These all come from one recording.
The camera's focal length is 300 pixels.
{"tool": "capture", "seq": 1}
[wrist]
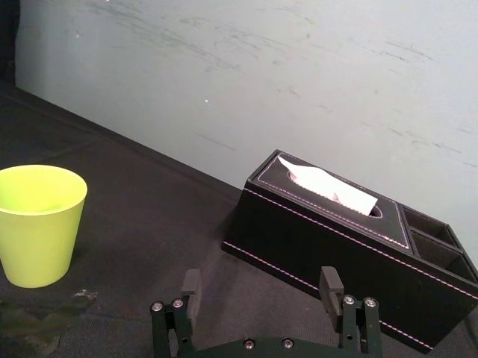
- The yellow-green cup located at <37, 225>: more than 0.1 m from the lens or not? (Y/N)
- Y
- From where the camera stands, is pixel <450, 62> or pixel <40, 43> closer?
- pixel <450, 62>
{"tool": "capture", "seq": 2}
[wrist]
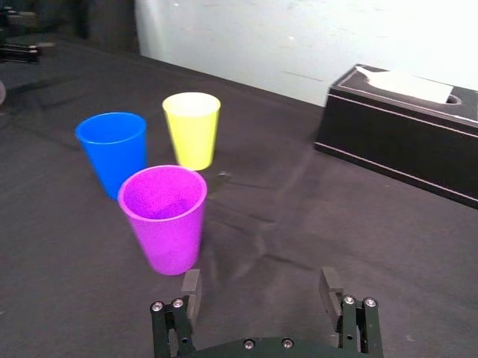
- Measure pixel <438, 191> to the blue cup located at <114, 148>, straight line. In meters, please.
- 0.375 m
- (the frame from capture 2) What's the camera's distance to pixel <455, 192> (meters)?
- 0.350 m
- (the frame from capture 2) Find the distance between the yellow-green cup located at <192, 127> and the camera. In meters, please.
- 0.326 m
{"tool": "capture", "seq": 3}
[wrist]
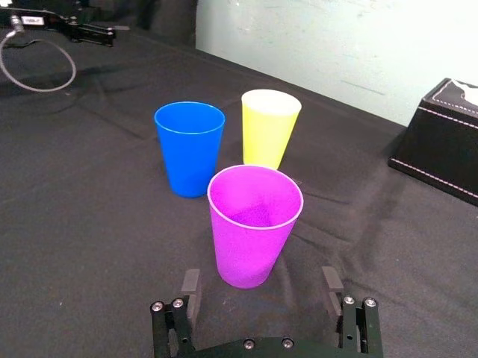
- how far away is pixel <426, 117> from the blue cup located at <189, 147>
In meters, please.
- 0.273 m
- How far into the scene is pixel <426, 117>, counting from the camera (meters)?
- 0.335 m
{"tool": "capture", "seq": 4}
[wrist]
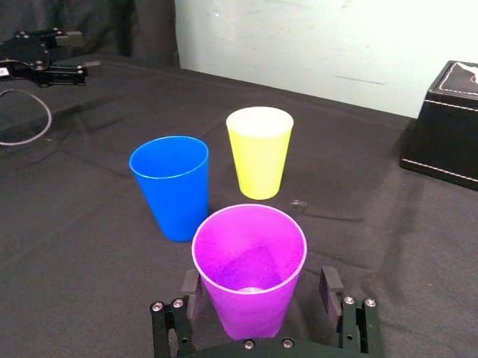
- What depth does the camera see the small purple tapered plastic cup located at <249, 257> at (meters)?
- 0.213 m
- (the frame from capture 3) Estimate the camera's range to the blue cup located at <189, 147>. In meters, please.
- 0.254 m
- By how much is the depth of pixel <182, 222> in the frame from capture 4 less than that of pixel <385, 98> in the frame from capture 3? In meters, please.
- 0.482 m
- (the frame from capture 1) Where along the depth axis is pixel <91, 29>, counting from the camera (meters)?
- 0.754 m
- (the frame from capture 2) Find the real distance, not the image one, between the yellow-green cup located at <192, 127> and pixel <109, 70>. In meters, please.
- 0.428 m
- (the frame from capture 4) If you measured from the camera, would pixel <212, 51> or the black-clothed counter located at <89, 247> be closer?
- the black-clothed counter located at <89, 247>
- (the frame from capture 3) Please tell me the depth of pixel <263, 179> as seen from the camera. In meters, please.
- 0.225 m
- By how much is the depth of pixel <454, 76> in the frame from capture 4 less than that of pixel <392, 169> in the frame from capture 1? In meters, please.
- 0.308 m
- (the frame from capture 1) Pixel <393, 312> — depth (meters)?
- 0.290 m
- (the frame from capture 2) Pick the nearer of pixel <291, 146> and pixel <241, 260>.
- pixel <241, 260>
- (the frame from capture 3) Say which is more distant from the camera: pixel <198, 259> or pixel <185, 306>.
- pixel <198, 259>
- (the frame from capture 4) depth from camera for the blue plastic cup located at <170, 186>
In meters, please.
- 0.219 m
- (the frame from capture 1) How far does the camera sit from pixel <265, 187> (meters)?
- 0.293 m
